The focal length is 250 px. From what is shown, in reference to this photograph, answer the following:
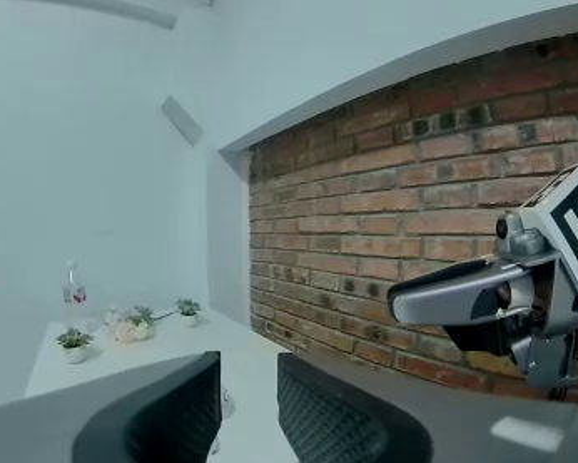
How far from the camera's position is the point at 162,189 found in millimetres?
973

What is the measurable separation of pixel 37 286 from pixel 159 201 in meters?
0.586

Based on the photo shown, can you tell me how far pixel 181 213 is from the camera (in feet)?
3.363

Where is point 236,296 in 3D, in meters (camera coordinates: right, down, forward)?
(-0.224, 0.284, 1.053)

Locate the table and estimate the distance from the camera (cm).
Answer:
[253,457], 27.3 cm

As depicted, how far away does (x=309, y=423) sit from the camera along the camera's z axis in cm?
8.7

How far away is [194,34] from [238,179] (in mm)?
728

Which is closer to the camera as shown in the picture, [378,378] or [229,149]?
[378,378]

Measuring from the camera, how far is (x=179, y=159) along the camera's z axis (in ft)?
3.366

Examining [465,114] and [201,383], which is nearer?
[201,383]

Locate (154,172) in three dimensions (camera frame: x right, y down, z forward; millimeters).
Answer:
(-560, -251, 951)

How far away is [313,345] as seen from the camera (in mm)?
816

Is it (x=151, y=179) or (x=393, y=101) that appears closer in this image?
(x=393, y=101)

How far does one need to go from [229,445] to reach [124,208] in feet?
2.972

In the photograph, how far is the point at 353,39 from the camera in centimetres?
52.7

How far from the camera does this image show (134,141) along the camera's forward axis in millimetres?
893

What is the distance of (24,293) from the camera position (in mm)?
594

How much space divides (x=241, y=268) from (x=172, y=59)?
38.73 inches
